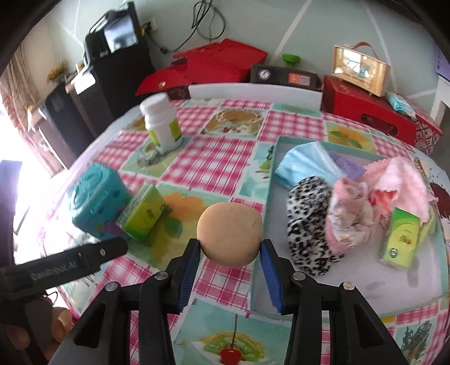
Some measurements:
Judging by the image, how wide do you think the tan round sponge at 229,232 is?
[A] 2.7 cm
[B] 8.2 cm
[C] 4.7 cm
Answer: [C] 4.7 cm
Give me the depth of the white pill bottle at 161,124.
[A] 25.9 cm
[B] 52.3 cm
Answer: [A] 25.9 cm
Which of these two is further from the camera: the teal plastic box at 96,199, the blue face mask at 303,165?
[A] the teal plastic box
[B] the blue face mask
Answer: [B] the blue face mask
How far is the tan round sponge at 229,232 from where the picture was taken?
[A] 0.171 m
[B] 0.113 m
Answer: [B] 0.113 m
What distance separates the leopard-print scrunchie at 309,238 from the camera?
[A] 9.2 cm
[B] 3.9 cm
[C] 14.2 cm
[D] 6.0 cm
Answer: [C] 14.2 cm
